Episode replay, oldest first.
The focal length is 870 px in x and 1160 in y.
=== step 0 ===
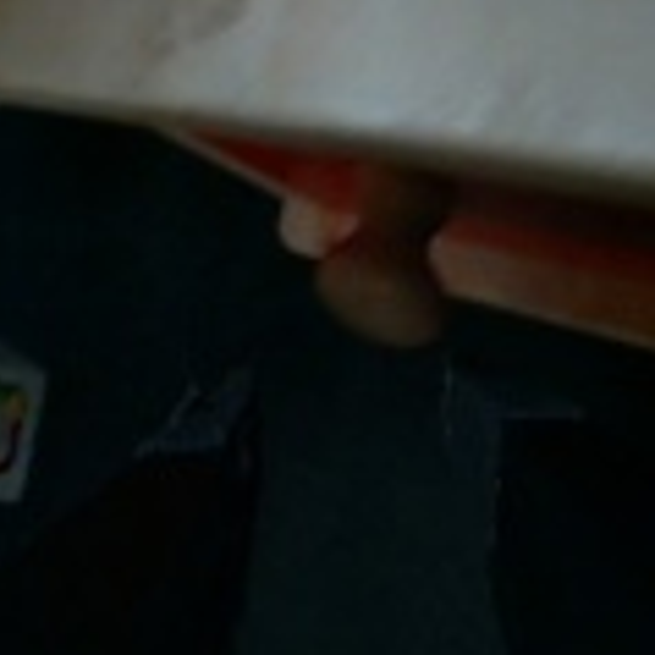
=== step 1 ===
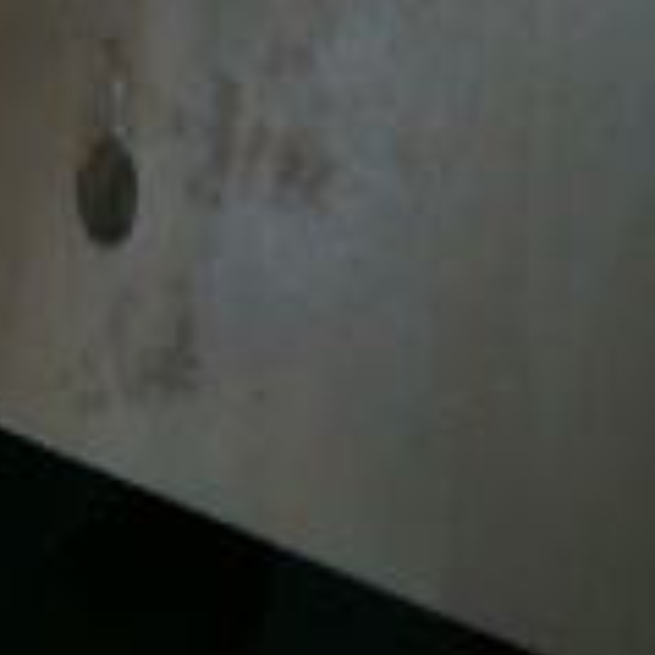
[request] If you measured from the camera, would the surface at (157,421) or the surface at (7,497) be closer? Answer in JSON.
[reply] {"result": "surface at (157,421)"}
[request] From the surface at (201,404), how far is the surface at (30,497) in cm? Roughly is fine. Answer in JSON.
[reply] {"result_cm": 20}
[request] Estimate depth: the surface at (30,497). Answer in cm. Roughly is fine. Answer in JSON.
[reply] {"result_cm": 27}
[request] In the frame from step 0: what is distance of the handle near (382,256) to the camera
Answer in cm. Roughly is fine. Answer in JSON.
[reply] {"result_cm": 15}
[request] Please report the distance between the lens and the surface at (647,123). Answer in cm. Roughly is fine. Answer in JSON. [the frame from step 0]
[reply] {"result_cm": 7}
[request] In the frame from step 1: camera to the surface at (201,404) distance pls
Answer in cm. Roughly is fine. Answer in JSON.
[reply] {"result_cm": 9}
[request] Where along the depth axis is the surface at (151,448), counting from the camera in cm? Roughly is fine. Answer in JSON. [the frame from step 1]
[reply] {"result_cm": 9}
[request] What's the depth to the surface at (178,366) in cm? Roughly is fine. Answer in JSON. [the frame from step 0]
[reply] {"result_cm": 28}
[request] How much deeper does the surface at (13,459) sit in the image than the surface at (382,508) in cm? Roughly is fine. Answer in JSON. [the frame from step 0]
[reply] {"result_cm": 11}
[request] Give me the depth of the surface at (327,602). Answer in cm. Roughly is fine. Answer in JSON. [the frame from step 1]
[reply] {"result_cm": 22}
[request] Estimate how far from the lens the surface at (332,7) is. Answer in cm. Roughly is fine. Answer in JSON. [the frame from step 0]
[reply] {"result_cm": 10}
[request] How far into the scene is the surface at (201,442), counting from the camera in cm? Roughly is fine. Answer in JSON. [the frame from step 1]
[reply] {"result_cm": 9}
